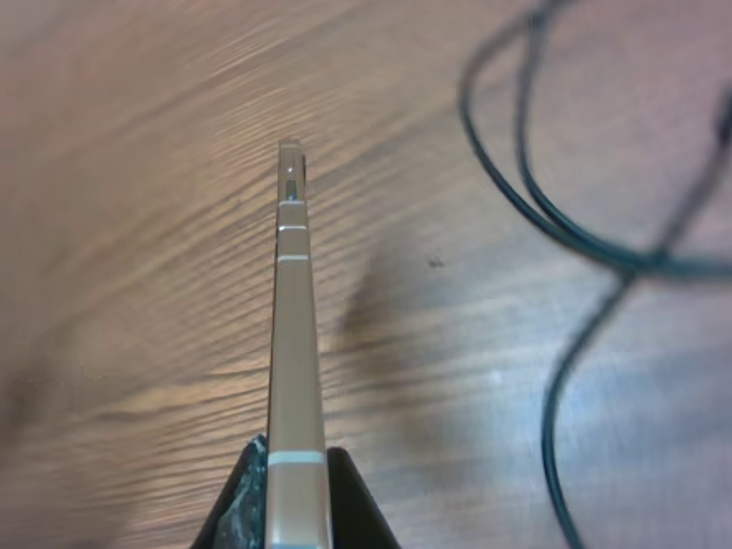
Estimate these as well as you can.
Prompt: How far would I have to move to get from pixel column 167, row 62 to pixel column 342, row 548 in a straight line? (in mm)
Response: Straight line: 418 millimeters.

Prompt: If you measured straight from pixel column 526, row 281 to pixel column 567, row 409 with a ruler, what would you get? (in mm)
Response: That's roughly 60 millimeters.

Prompt: Okay, pixel column 167, row 62 versus pixel column 605, row 91: which one's closer to the camera?
Response: Pixel column 605, row 91 is the nearer one.

Prompt: Who's closer to the camera, pixel column 342, row 548 or pixel column 116, row 22?
Response: pixel column 342, row 548

Prompt: From the camera, how far is pixel column 185, row 374? (in mm)
Response: Roughly 296 millimeters.

Prompt: Say the depth of pixel column 526, row 281. (in mm)
Response: It's about 262 millimeters away.

Prompt: What's the range from the camera to pixel column 567, row 409? (in mm)
Response: Its depth is about 237 millimeters.

